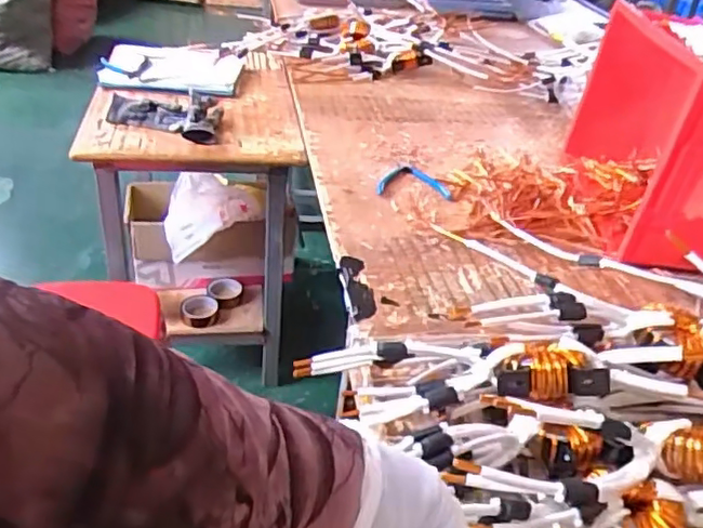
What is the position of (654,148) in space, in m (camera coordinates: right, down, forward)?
(0.518, -0.197, 1.109)

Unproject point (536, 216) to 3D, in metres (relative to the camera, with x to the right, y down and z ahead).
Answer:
(0.291, -0.074, 1.019)

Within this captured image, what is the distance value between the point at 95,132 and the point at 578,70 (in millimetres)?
1114

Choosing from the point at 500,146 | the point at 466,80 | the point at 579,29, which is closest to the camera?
the point at 500,146

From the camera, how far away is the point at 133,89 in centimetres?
143.2

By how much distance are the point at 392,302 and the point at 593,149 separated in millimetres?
632

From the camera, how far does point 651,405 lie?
666mm

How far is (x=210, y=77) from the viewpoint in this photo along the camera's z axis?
1.524m

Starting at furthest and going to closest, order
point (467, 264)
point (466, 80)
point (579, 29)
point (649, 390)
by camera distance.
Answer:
1. point (579, 29)
2. point (466, 80)
3. point (467, 264)
4. point (649, 390)

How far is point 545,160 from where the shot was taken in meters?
1.229

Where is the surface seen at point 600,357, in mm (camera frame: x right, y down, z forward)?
(247, 93, 642)

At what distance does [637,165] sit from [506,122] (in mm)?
331

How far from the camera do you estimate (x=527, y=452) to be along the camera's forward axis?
0.625m

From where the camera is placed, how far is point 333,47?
1.614 metres

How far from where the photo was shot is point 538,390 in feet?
2.014

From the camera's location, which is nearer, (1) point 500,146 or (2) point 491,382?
(2) point 491,382

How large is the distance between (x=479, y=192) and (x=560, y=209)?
0.436 feet

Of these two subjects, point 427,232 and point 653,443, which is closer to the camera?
point 653,443

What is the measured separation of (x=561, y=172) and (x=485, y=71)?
454mm

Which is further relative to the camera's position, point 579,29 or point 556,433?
point 579,29

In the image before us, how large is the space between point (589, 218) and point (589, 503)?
1.971 ft

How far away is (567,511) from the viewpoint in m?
0.527

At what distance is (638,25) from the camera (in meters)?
1.011
